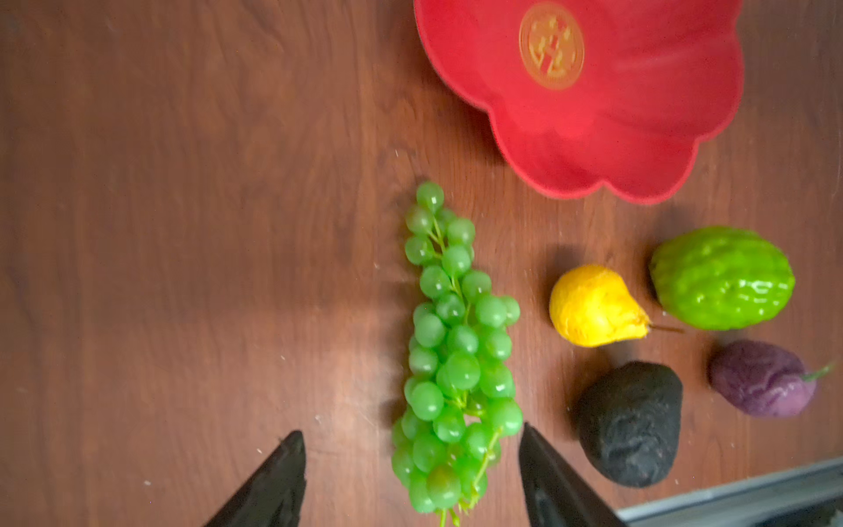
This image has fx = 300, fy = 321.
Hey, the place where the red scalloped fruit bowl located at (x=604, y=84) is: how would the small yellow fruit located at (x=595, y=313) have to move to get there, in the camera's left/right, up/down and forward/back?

Right 3.8 cm; up 17.2 cm; forward 5.0 cm

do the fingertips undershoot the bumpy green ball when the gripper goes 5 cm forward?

Yes

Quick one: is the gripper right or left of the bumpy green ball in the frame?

Left

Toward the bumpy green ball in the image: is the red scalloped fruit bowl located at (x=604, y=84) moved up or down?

Down

